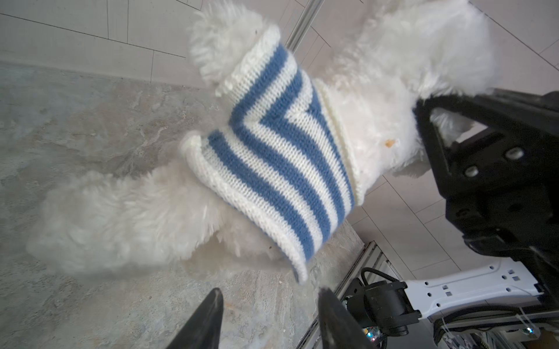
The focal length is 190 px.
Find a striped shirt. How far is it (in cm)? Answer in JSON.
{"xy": [270, 161], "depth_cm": 10.1}
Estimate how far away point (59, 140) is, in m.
0.35
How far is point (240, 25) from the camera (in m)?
0.10
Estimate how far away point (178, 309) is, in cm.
31.0
